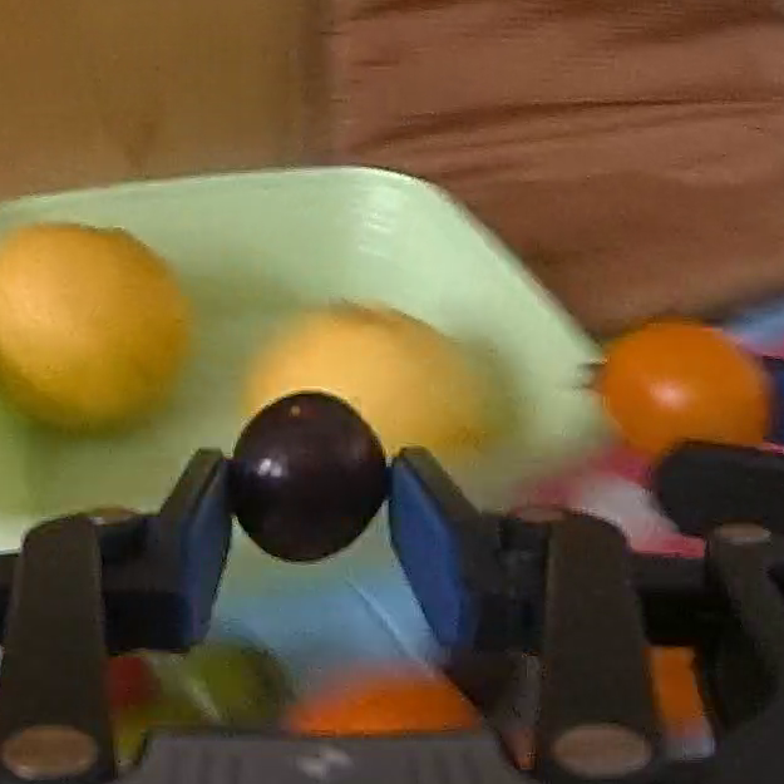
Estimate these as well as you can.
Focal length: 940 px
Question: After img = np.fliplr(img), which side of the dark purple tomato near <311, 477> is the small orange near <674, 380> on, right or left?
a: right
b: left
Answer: b

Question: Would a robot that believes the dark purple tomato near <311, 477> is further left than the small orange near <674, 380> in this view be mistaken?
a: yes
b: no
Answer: b

